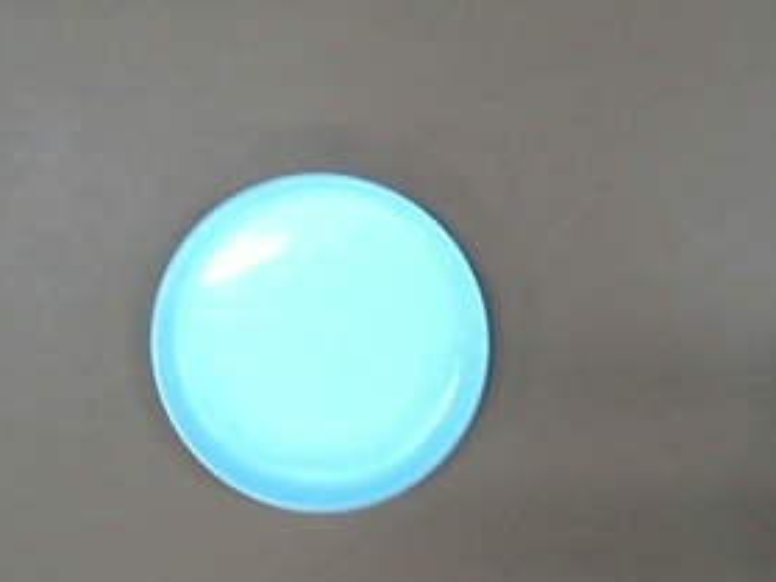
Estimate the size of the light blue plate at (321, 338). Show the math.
True size ≈ 18.7 cm
Opposite edges: (151, 343), (488, 343)
Size in the image = 488 - 151 = 337 px
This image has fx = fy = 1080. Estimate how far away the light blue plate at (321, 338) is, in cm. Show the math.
Depth = focal length · true size / size in the image = 1080 · 18.7 / 337 = 59.9 cm
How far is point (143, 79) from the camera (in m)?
0.601
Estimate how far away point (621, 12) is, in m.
0.606
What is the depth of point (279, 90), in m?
0.603
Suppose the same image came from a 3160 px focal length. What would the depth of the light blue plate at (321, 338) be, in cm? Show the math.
Depth = focal length · true size / size in the image = 3160 · 18.7 / 337 = 175.3 cm
